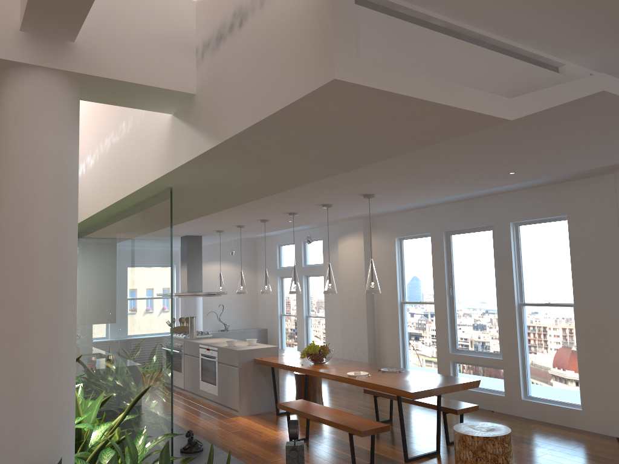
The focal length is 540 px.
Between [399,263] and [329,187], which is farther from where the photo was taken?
[399,263]

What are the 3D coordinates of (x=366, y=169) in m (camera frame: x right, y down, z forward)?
(0.44, -0.49, 4.20)

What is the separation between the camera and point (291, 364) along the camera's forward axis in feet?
20.9

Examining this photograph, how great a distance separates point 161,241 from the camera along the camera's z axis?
11.3 ft

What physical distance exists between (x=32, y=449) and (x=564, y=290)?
5.66 metres

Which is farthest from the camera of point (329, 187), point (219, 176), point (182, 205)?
point (329, 187)

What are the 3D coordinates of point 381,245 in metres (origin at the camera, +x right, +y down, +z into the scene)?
(1.15, 0.22, 8.56)

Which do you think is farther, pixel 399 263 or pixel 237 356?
pixel 399 263

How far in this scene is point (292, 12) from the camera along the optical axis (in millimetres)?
1877

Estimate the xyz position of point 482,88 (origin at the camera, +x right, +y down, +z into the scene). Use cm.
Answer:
(73, -61, 227)

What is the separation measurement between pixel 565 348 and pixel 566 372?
0.27 metres

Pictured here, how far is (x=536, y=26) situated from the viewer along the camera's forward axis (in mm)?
2286

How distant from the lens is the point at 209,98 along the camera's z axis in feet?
8.10

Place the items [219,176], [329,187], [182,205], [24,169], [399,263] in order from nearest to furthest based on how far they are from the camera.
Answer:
[24,169], [219,176], [182,205], [329,187], [399,263]

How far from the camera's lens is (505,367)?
660 cm

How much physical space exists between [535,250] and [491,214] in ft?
2.34

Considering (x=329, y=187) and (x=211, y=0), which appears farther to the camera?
(x=329, y=187)

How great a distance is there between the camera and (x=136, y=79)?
245 centimetres

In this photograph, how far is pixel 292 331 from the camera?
35.6ft

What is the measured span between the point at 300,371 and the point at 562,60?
14.6 feet

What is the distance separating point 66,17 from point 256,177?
1.31 m

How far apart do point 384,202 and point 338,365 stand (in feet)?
6.37

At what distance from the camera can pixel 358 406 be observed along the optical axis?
7194mm
